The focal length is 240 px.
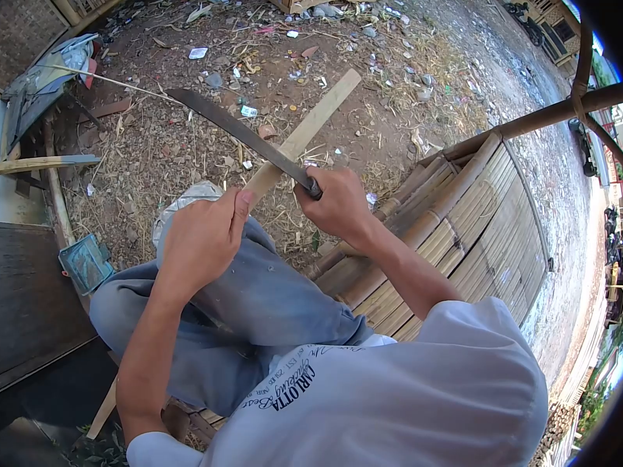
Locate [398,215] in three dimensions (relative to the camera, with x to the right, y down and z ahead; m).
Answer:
(0.393, -0.078, 1.024)

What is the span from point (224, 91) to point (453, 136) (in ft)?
5.099

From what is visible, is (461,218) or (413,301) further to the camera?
(461,218)

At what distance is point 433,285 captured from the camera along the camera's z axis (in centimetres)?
30.7

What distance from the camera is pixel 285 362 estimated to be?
0.319 m

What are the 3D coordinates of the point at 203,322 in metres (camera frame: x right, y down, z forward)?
(-0.182, 0.155, 0.360)

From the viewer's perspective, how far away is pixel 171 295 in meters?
0.189

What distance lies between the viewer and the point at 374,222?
12.18 inches

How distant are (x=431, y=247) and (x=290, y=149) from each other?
0.526 m

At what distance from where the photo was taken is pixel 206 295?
254 millimetres

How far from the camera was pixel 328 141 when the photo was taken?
1253 mm

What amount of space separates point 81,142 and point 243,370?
5.631ft

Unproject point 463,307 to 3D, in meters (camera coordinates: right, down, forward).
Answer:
(0.210, 0.099, 0.268)

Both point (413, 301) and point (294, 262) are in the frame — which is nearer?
point (413, 301)

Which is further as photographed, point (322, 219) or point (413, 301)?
point (413, 301)

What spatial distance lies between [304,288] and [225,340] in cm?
15.4

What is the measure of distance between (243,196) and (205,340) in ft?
0.752

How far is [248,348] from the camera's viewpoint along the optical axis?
35.6cm

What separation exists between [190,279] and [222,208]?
0.075 meters

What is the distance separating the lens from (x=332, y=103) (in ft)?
0.889

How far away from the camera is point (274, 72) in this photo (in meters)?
1.202

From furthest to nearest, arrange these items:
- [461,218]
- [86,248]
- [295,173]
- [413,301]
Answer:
[86,248] → [461,218] → [413,301] → [295,173]

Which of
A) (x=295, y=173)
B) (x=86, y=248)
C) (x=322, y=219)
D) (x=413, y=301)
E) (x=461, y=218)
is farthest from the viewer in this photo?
(x=86, y=248)
